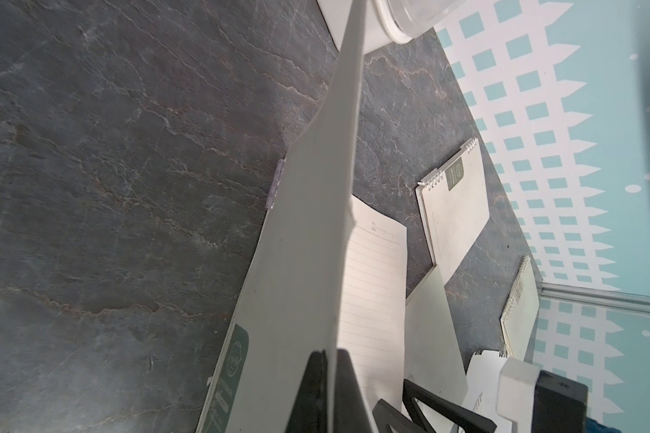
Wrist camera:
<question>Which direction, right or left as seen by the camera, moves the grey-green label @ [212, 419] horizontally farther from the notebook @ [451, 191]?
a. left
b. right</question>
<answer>a. left</answer>
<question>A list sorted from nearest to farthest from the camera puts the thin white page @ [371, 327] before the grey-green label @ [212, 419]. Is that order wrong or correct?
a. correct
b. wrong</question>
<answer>b. wrong</answer>
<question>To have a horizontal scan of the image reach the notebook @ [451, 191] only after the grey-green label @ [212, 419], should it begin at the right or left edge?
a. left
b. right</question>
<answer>a. left</answer>
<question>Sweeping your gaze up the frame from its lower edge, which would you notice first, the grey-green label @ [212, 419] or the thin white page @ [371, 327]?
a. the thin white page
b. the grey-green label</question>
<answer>b. the grey-green label</answer>
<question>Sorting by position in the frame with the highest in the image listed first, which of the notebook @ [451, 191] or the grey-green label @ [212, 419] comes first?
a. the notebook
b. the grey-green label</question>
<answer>a. the notebook</answer>
